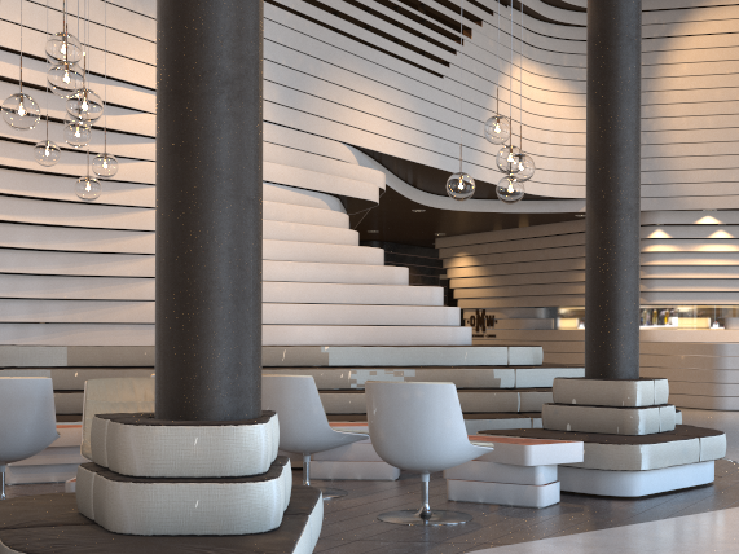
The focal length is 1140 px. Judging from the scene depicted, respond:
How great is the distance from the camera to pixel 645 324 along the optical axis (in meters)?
16.7

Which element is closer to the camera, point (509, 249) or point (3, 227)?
point (3, 227)

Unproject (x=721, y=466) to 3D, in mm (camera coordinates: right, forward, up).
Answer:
(2723, 8668, -1465)

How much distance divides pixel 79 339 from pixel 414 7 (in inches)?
375

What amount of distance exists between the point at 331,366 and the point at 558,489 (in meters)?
3.07

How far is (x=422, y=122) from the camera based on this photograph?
499 inches

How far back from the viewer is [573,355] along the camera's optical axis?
17.5 m

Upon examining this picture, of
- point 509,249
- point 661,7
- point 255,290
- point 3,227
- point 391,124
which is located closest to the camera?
point 255,290

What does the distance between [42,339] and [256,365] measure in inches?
208

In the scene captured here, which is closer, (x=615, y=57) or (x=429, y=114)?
(x=615, y=57)

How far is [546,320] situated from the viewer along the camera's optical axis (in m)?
18.3

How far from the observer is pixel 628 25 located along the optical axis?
7803 mm

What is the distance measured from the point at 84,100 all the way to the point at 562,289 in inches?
511

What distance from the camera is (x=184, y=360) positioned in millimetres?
3908

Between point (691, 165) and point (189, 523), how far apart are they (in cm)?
1286

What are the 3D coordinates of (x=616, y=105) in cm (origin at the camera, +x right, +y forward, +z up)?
(168, 777, 116)

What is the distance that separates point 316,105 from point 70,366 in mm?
3535

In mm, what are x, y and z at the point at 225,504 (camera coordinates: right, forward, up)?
(-462, 3657, -732)

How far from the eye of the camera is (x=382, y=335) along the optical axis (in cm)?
970

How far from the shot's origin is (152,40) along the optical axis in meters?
8.93

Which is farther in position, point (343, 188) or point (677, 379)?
point (677, 379)

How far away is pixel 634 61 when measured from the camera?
782 cm

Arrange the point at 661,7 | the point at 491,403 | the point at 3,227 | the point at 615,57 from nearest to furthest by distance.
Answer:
the point at 615,57 < the point at 3,227 < the point at 491,403 < the point at 661,7
